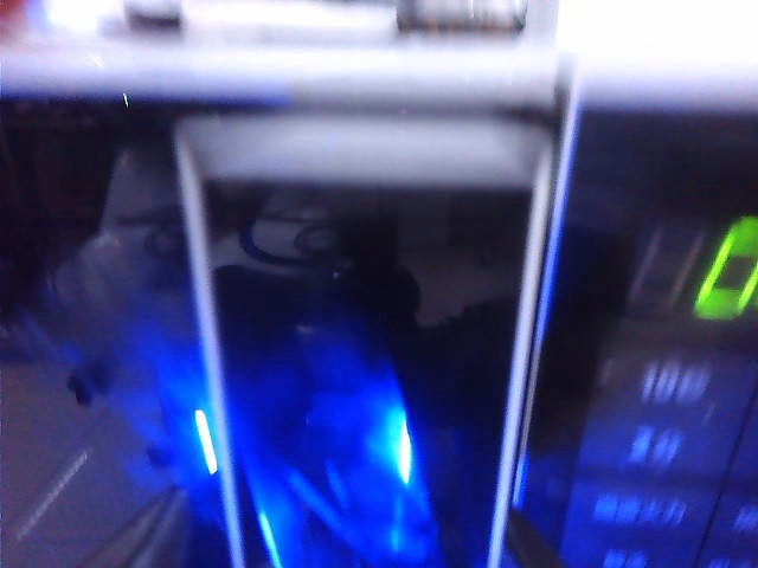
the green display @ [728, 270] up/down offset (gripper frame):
up: 0.039 m
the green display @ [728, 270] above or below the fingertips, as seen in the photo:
above
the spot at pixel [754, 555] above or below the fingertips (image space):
below
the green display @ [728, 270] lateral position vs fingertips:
right: 0.063 m
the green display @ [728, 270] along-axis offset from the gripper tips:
0.013 m
